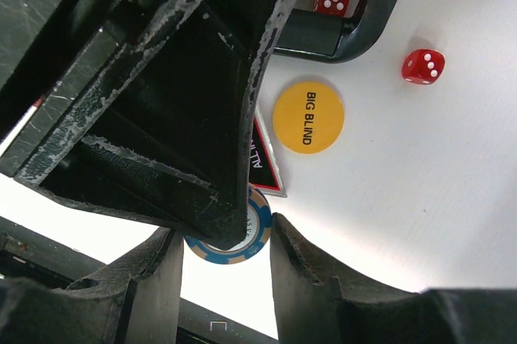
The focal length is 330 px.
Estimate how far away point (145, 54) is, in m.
0.065
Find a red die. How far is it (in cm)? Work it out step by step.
Pixel: (424, 64)
Edges: (405, 60), (441, 72)
Span in pixels = √((441 − 405)² + (72 − 60)²) = 38 px
Physical span ≈ 2.2 cm
Depth = focal length × physical span ÷ span in pixels = 330 × 2.2 ÷ 38 = 19.1 cm
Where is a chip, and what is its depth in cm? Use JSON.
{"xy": [254, 242], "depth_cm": 14.6}
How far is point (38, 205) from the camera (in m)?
0.229
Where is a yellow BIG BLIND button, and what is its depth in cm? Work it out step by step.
Pixel: (308, 109)
Edges: (273, 117), (344, 117)
Span in pixels = 344 − 273 = 71 px
Physical span ≈ 4.7 cm
Depth = focal length × physical span ÷ span in pixels = 330 × 4.7 ÷ 71 = 21.8 cm
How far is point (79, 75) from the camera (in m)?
0.066
